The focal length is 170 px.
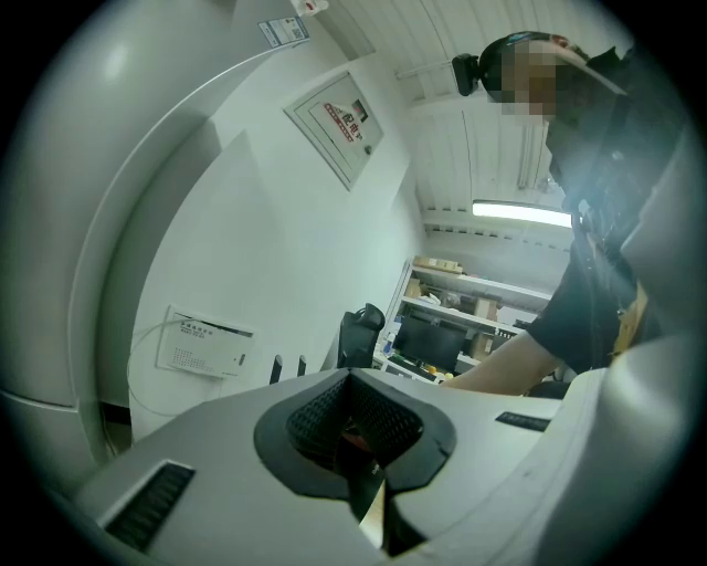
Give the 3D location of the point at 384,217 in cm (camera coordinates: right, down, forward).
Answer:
(23.4, -45.1, 110.1)

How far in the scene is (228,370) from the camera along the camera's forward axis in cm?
48.6

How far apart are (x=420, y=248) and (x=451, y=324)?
124.3 centimetres

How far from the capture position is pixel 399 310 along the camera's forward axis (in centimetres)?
201.1

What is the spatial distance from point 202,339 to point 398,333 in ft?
5.114

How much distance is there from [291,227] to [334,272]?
0.325 metres

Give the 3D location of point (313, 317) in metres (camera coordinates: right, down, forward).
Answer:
(-0.189, 0.178, 0.806)

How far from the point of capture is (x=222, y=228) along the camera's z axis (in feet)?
1.403

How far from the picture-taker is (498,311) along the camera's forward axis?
1709 millimetres

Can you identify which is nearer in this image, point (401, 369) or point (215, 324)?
point (215, 324)

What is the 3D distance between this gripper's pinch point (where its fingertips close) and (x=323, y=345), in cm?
87.3

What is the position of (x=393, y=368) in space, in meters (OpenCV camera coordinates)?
(0.339, 0.690, 1.216)

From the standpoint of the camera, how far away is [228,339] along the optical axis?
0.485 metres

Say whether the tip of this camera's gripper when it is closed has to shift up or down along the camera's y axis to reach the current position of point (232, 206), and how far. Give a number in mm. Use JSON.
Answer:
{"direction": "up", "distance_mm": 292}

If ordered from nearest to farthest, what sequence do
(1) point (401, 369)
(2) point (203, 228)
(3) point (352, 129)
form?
(2) point (203, 228), (3) point (352, 129), (1) point (401, 369)

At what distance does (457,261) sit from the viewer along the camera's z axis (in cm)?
241.5

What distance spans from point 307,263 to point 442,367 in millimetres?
1445

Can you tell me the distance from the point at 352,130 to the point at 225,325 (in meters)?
1.057

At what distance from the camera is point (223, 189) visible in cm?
39.7

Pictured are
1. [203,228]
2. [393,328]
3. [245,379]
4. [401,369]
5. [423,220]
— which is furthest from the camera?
[423,220]

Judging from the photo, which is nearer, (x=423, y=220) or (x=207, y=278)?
(x=207, y=278)

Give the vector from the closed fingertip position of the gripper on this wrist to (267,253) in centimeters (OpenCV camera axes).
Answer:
(-31.2, -15.7, 45.7)

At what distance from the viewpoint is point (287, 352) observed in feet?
2.384

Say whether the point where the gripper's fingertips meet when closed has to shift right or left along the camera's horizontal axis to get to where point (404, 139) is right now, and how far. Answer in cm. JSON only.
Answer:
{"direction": "right", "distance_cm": 43.8}

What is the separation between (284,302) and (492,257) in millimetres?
2797

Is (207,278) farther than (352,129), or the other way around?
(352,129)

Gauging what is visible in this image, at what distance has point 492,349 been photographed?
3.354 feet
